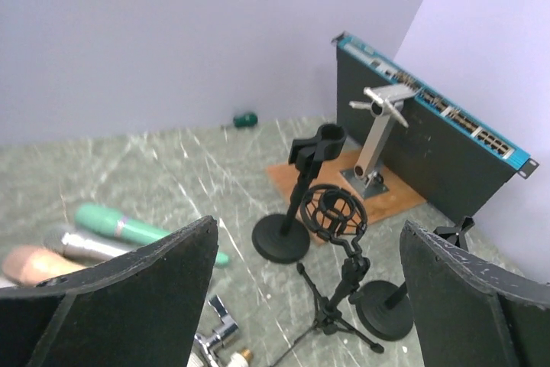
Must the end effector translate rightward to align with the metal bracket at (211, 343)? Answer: no
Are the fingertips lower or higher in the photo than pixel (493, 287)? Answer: higher
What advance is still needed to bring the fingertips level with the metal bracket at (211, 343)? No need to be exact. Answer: 0.03 m
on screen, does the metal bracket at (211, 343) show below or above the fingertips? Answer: below
